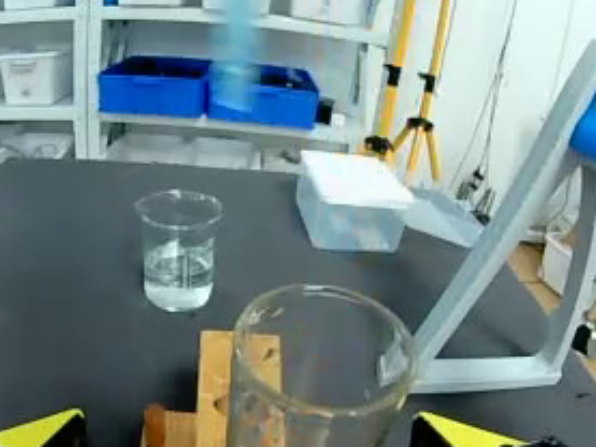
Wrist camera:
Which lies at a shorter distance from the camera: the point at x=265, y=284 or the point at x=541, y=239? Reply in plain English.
Looks like the point at x=265, y=284.

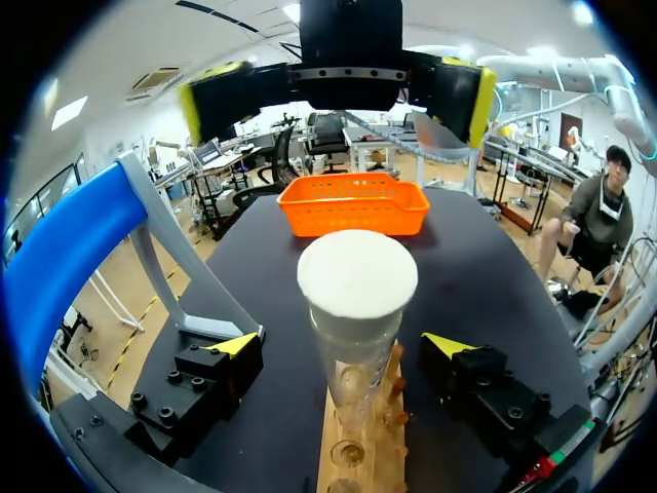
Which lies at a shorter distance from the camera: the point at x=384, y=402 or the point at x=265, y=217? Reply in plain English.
Looks like the point at x=384, y=402.

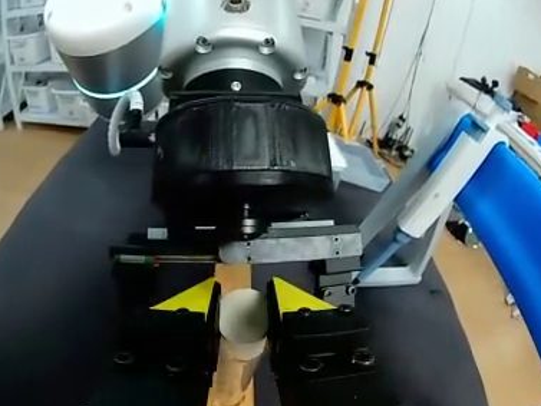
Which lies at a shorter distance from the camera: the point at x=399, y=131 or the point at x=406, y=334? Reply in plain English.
Looks like the point at x=406, y=334.

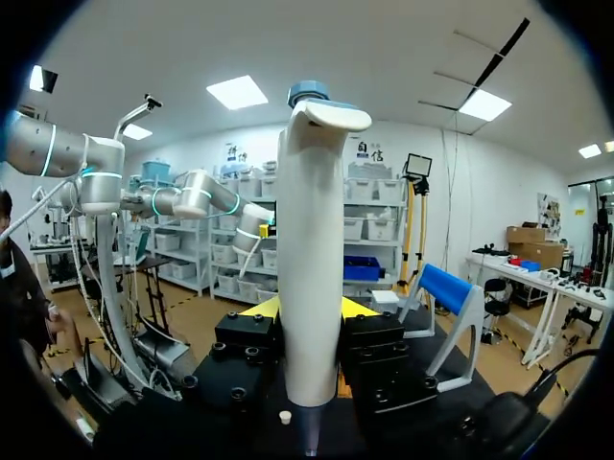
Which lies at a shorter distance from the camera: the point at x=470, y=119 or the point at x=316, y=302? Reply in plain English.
Looks like the point at x=316, y=302.

